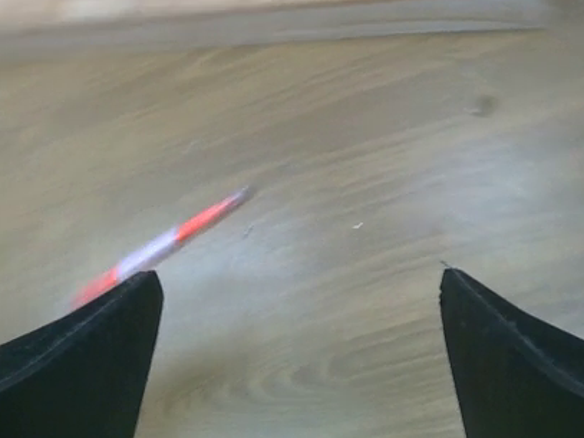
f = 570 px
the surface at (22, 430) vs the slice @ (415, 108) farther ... not found
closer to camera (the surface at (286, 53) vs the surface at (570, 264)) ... the surface at (570, 264)
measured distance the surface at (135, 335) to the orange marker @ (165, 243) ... 9.8 inches
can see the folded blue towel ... no
